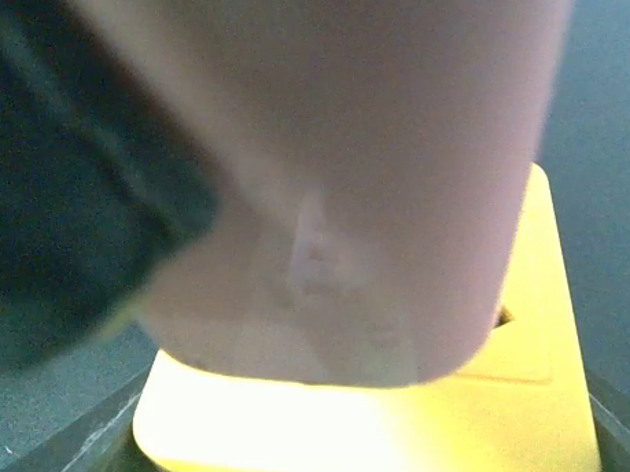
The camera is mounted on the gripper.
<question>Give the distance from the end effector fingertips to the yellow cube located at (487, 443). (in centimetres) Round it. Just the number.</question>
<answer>4</answer>
